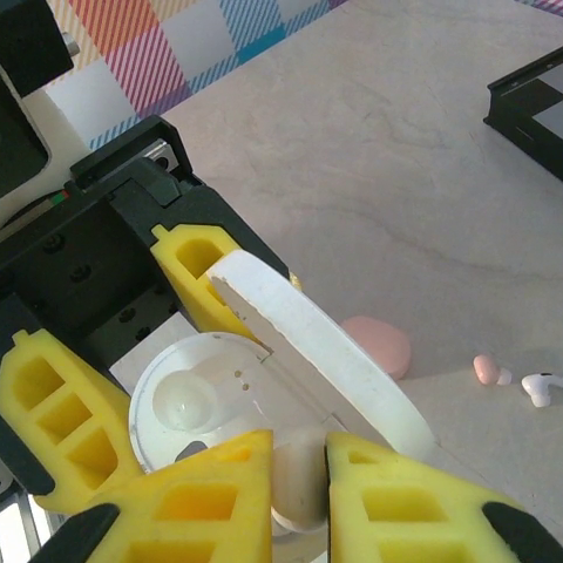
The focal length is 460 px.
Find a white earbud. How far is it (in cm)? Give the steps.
Pixel: (535, 384)
Endpoints: (530, 395), (559, 376)
Size in the image = sqrt((559 - 530)^2 + (395 - 376)^2) = 35 px
Physical size ≈ 2.4 cm
Depth = focal length * physical size / size in the image = 460 * 2.4 / 35 = 31.5 cm
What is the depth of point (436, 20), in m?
0.590
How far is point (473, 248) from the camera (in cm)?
39.6
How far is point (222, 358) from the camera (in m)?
0.114
